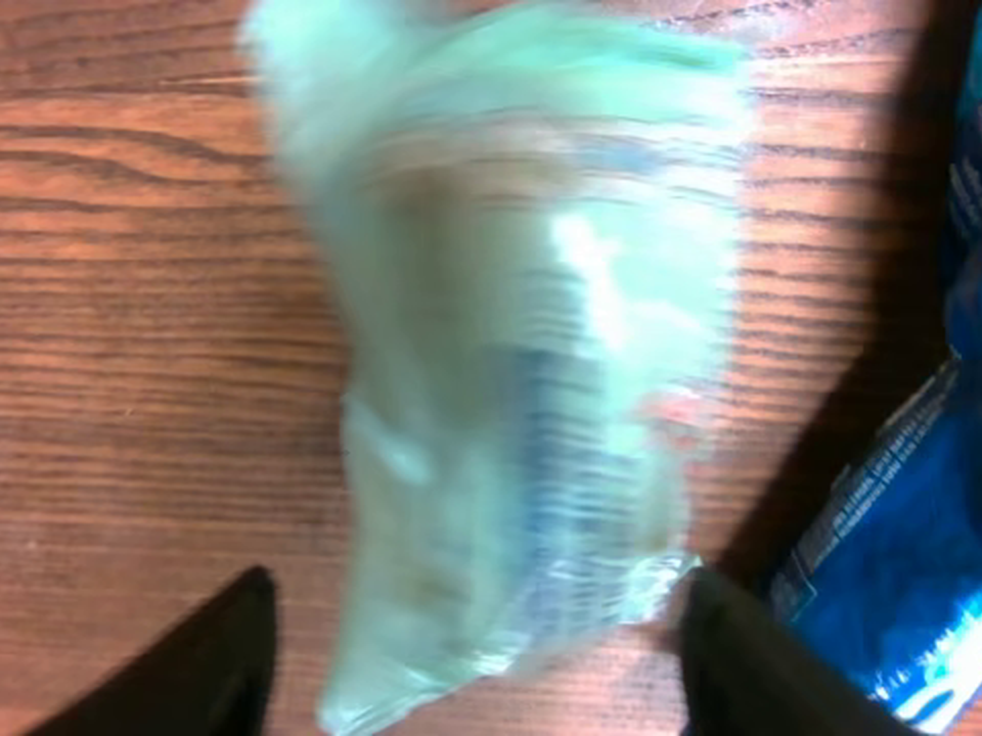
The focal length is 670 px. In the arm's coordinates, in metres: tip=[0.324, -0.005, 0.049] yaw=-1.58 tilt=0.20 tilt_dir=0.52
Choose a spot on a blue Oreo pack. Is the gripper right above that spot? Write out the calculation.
Blue Oreo pack: pixel (958, 532)
Spot straight below the gripper: (489, 475)
Offset right in the picture ≈ 0.074 m
Offset up in the picture ≈ 0.009 m (measured parallel to the ground, though from here the point appears below the landing spot)
Picture right, in the arm's axes = (cos(yaw), sin(yaw)) = (cos(-1.58), sin(-1.58)) = (-0.009, -1.000)
Picture up, in the arm's axes = (-sin(yaw), cos(yaw)) = (1.000, -0.009)
Move = offset right * picture right + offset up * picture up = 0.074 * (-0.009, -1.000) + 0.009 * (1.000, -0.009) = (0.008, -0.074) m
New position = tip + move = (0.324, -0.005) + (0.008, -0.074) = (0.332, -0.079) m
Distance to move = sqrt(0.008^2 + (-0.074)^2) = 0.074 m
Lined up (within 0.02 m)? 0.074 >= 0.02, so no
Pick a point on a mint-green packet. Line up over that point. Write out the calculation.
Mint-green packet: pixel (508, 142)
Spot straight below the gripper: (489, 475)
Offset right in the picture ≈ 0.001 m
Offset up in the picture ≈ 0.065 m
Picture right, in the arm's axes = (cos(yaw), sin(yaw)) = (cos(-1.58), sin(-1.58)) = (-0.009, -1.000)
Picture up, in the arm's axes = (-sin(yaw), cos(yaw)) = (1.000, -0.009)
Move = offset right * picture right + offset up * picture up = 0.001 * (-0.009, -1.000) + 0.065 * (1.000, -0.009) = (0.065, -0.002) m
New position = tip + move = (0.324, -0.005) + (0.065, -0.002) = (0.389, -0.007) m
Distance to move = sqrt(0.065^2 + (-0.002)^2) = 0.065 m
Lined up to begin with (within 0.02 m)? 0.065 >= 0.02, so no
